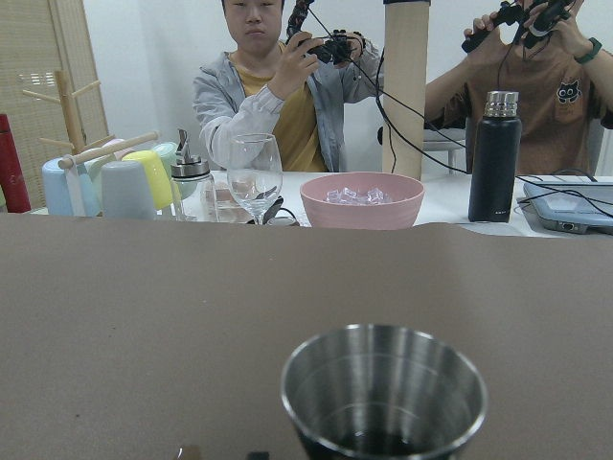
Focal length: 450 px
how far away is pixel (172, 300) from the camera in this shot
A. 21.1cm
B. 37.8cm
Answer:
B
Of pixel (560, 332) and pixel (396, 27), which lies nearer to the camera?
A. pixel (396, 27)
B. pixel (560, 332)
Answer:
B
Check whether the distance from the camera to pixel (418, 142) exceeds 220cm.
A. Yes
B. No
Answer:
B
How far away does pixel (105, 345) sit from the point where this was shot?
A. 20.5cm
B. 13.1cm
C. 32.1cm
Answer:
C
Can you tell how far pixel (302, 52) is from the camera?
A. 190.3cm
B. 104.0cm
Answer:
B
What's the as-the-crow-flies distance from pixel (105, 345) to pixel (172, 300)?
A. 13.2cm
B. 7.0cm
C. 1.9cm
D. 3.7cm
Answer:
B
